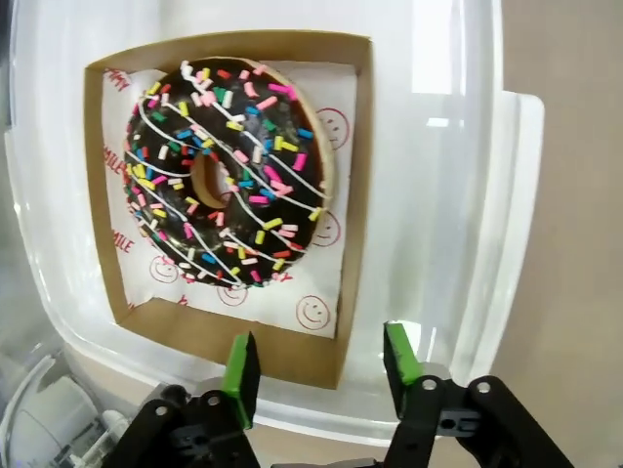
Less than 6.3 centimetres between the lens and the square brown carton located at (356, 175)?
No
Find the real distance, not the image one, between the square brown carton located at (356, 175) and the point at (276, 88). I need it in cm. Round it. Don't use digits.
Five centimetres
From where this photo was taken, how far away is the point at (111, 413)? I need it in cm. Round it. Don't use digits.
Thirty centimetres
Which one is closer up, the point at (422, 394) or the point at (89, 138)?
The point at (422, 394)
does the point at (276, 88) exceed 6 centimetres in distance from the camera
Yes
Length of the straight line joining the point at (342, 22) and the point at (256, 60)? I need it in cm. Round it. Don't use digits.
Four centimetres
